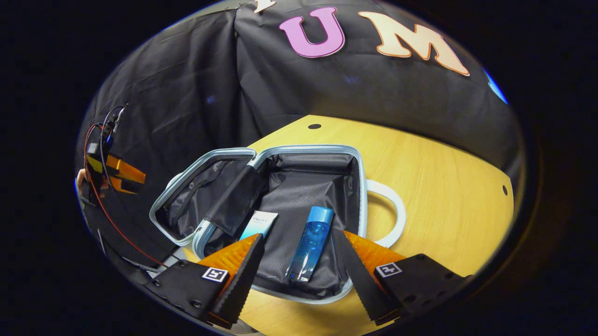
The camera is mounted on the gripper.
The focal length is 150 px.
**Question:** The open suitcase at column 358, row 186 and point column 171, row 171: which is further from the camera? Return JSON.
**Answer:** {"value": "point column 171, row 171"}

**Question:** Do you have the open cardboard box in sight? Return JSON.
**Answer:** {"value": false}

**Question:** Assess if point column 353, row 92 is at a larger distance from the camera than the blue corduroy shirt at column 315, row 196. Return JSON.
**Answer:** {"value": null}

